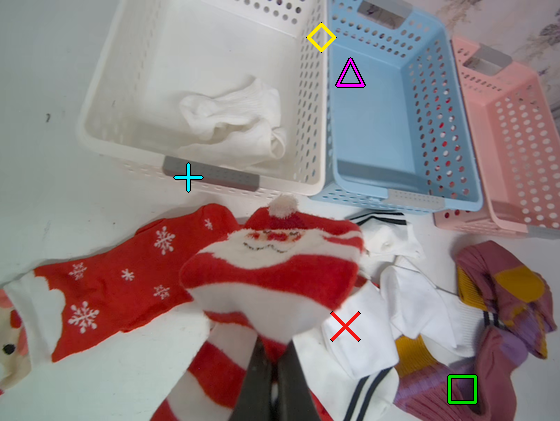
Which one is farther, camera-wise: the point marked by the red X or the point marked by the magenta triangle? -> the point marked by the magenta triangle
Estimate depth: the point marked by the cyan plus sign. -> 0.199 m
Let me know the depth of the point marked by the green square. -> 0.318 m
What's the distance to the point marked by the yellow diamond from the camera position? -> 0.285 m
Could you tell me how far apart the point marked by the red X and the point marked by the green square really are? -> 0.208 m
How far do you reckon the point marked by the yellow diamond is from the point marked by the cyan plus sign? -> 0.231 m
